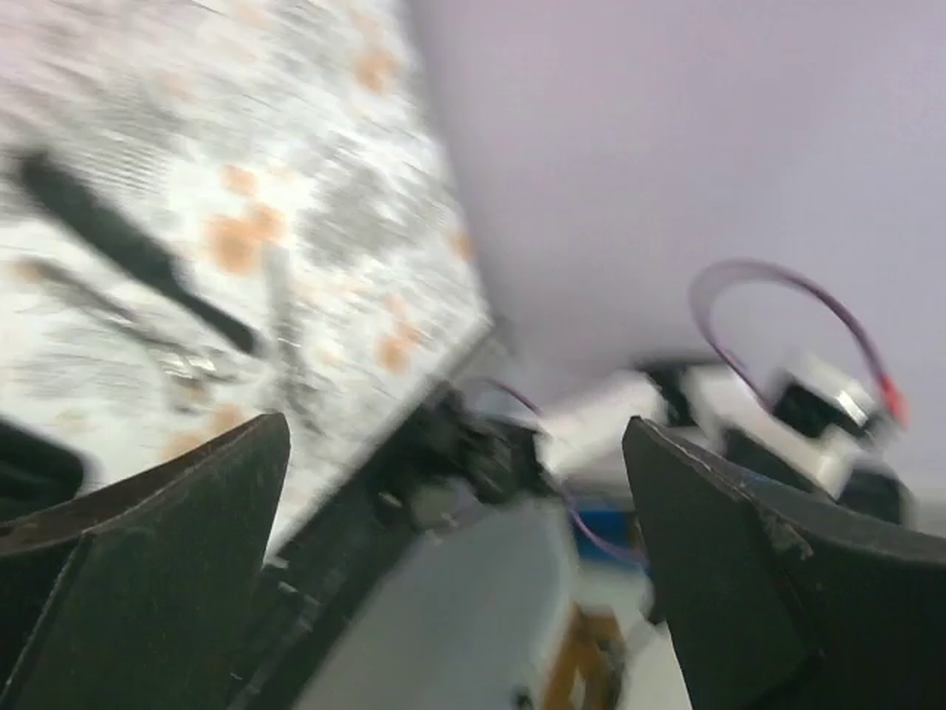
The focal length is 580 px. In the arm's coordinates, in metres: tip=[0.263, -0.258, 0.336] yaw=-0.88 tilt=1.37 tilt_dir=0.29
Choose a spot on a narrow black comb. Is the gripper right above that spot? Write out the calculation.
Narrow black comb: at (48, 181)
Spot straight below the gripper: left of the picture
Gap right in the picture ≈ 0.024 m
Gap up in the picture ≈ 0.169 m
Picture right, in the arm's axes = (cos(yaw), sin(yaw)) = (cos(-0.88), sin(-0.88)) = (0.637, -0.771)
Picture up, in the arm's axes = (-sin(yaw), cos(yaw)) = (0.771, 0.637)
Move = gap right * picture right + gap up * picture up = 0.024 * (0.637, -0.771) + 0.169 * (0.771, 0.637) = (0.146, 0.089) m
Target = tip + move = (0.263, -0.258) + (0.146, 0.089) = (0.409, -0.169) m
Length of the move = sqrt(0.146^2 + 0.089^2) = 0.171 m
Lined up (within 0.02 m)? 0.171 >= 0.02, so no
